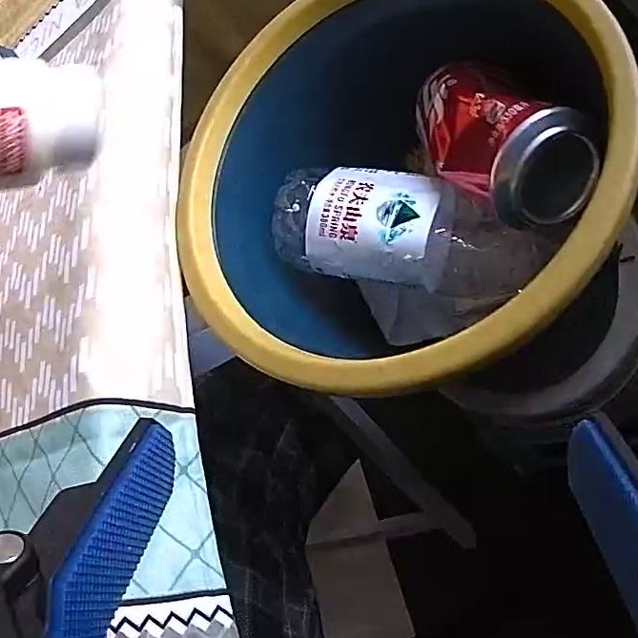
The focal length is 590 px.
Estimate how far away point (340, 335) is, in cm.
33.8
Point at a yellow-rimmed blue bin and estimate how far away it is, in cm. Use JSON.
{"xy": [323, 85], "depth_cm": 34.0}
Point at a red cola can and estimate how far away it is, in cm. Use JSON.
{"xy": [514, 154], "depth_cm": 24.2}
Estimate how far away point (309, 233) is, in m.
0.311
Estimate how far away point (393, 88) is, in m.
0.350
